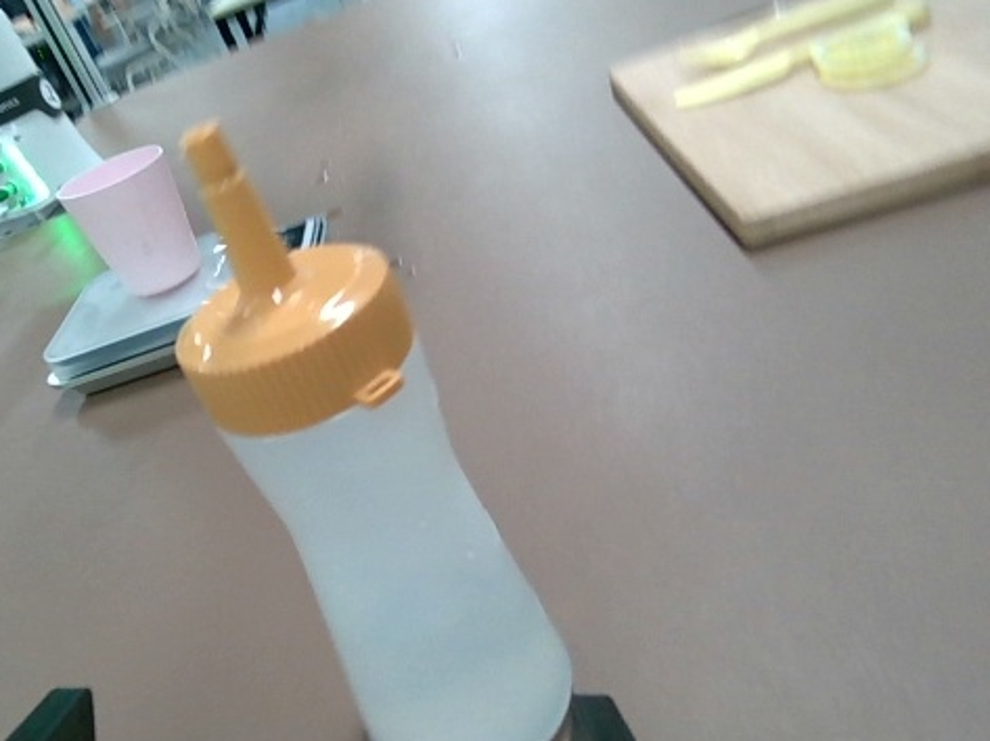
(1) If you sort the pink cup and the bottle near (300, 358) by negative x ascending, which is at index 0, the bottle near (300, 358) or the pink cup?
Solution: the bottle
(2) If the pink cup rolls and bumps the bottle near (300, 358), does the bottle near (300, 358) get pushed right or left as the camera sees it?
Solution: right
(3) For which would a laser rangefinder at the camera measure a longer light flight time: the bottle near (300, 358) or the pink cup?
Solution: the pink cup
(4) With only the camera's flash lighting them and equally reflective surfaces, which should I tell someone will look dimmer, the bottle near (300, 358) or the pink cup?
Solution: the pink cup
